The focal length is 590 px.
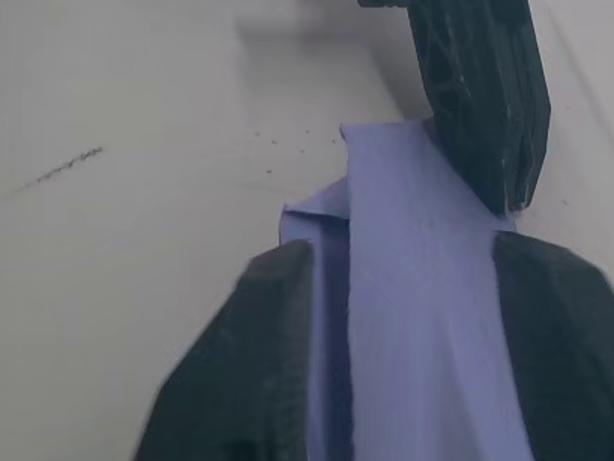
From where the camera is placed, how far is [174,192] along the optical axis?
0.451 ft

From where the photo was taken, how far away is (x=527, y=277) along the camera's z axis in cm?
8.2

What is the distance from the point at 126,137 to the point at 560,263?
103 mm

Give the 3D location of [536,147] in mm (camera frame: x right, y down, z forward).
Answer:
(64, -23, 157)

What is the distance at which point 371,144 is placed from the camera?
6.31 inches

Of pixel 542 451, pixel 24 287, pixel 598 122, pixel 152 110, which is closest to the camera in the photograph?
pixel 542 451

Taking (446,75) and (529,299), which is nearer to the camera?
(529,299)

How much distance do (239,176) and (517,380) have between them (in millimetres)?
86

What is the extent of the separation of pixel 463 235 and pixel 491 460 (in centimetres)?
5.4

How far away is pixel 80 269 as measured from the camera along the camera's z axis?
120mm

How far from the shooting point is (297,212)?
143 millimetres

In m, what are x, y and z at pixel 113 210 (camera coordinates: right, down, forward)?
(-0.041, -0.004, 0.129)

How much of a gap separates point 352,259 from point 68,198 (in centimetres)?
6.2

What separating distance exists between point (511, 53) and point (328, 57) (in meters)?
0.057

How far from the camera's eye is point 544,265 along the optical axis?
0.256 feet

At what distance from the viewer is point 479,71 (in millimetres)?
152

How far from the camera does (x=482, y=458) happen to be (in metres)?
0.116

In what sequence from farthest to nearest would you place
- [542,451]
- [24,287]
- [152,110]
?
[152,110] → [24,287] → [542,451]

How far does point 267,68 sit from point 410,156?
0.049 metres

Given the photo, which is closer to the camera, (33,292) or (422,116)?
(33,292)

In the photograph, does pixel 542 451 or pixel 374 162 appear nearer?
pixel 542 451

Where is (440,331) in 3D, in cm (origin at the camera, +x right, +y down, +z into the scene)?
(2.9, 2.2, 12.7)

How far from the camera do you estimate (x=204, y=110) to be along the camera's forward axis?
15.4 centimetres
